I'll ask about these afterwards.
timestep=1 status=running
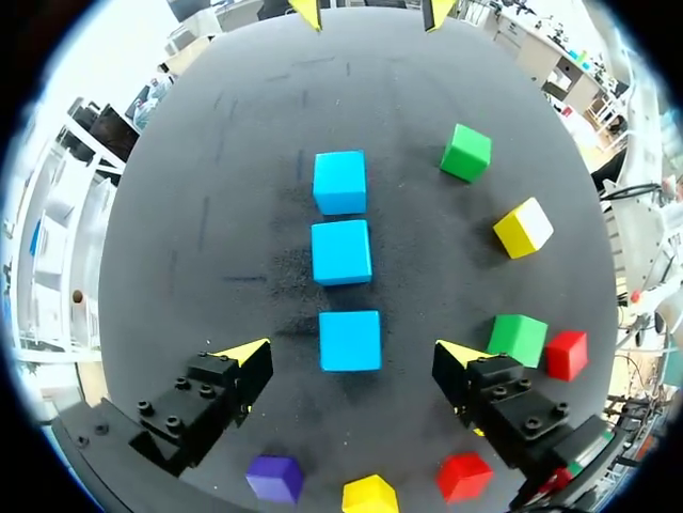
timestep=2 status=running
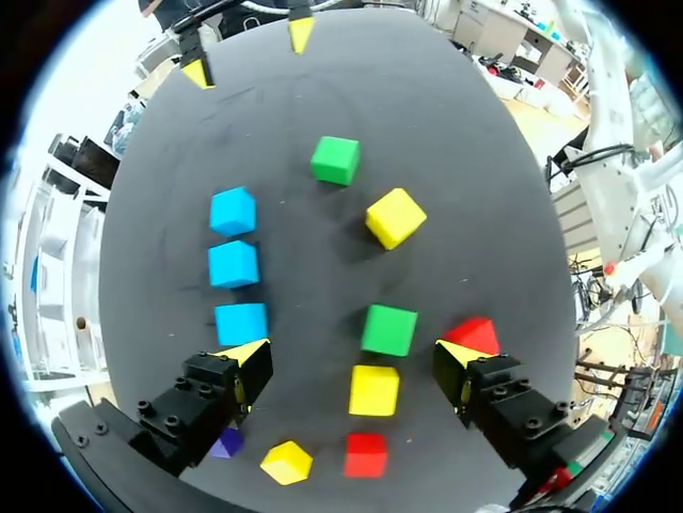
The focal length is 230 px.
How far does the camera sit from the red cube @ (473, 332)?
About 13.7 centimetres
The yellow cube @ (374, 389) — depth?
About 13.4 centimetres
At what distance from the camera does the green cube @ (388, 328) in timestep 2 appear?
About 14.1 centimetres
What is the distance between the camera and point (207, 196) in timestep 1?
About 15.9 centimetres
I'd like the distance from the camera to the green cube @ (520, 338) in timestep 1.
About 10.2 centimetres
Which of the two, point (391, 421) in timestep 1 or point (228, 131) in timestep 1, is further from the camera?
Point (228, 131) in timestep 1
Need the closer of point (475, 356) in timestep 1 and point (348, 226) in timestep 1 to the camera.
Point (475, 356) in timestep 1
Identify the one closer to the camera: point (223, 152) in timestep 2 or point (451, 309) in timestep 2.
Point (451, 309) in timestep 2
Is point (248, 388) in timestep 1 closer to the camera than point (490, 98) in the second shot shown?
Yes
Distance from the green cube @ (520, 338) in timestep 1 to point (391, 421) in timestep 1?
About 9.9 centimetres
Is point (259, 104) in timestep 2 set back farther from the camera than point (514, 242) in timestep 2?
Yes
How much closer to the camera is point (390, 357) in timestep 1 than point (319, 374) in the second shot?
3.3 centimetres
